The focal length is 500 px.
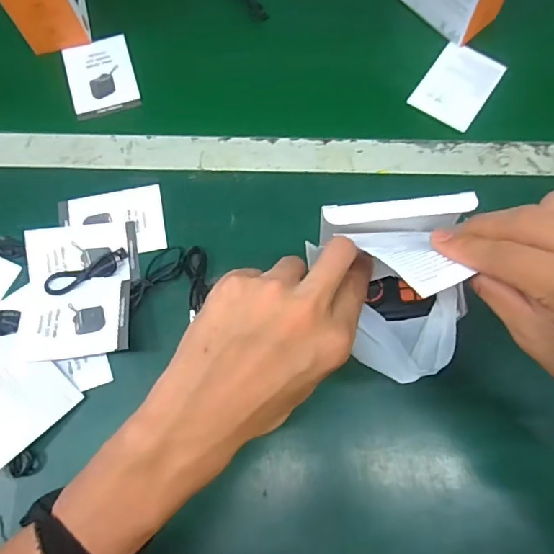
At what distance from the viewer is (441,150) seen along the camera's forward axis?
511mm

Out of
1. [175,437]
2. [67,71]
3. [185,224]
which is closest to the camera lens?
[175,437]

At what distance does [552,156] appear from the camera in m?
0.509

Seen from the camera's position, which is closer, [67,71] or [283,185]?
[283,185]

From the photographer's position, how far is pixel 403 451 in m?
0.416

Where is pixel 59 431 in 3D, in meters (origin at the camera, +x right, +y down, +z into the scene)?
(-0.186, 0.133, 0.434)

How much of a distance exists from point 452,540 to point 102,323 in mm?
349

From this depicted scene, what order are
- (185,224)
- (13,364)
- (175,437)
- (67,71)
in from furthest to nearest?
1. (67,71)
2. (185,224)
3. (13,364)
4. (175,437)

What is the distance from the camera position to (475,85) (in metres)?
0.543

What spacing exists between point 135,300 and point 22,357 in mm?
105

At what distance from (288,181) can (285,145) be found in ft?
0.141

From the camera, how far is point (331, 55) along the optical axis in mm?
583

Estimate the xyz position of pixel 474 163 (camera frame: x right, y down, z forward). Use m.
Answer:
(0.203, -0.116, 0.503)

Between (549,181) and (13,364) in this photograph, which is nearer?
(13,364)

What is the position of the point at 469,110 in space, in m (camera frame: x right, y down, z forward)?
(0.209, -0.179, 0.534)

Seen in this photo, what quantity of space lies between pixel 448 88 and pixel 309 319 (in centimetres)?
40.5

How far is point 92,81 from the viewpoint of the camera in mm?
566

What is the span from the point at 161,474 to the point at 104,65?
47.9cm

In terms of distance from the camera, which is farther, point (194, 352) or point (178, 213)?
point (178, 213)

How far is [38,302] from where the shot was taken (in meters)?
0.466

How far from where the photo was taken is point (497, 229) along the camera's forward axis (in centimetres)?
24.8

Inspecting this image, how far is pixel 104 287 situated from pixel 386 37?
0.409m

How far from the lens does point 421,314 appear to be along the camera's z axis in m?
0.351
